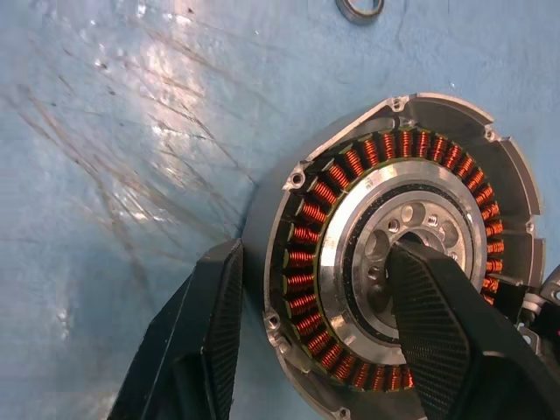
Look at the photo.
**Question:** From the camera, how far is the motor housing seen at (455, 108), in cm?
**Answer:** 10.8 centimeters

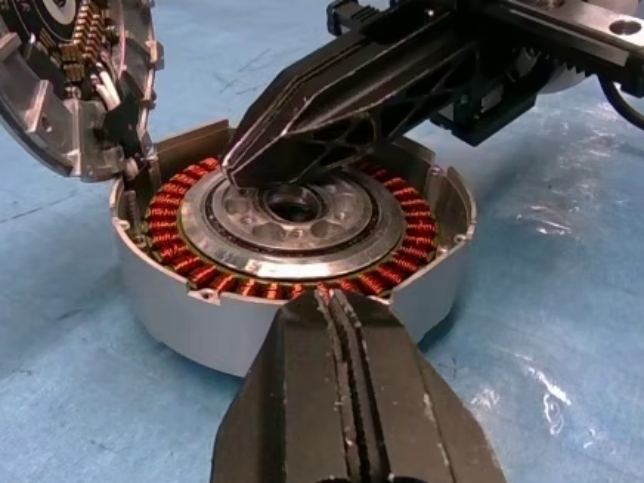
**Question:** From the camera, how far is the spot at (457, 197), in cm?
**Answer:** 16.0 centimeters

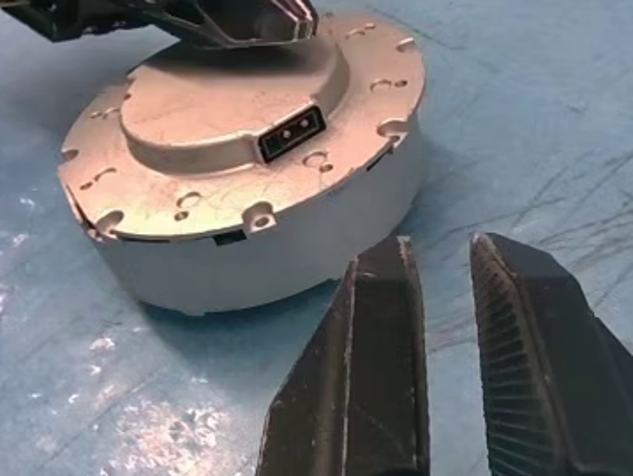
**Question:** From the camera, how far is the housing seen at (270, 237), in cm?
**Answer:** 15.2 centimeters

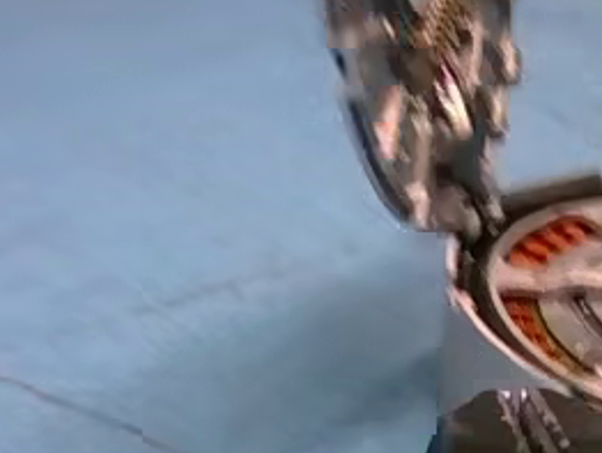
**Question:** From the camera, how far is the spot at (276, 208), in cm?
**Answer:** 25.5 centimeters

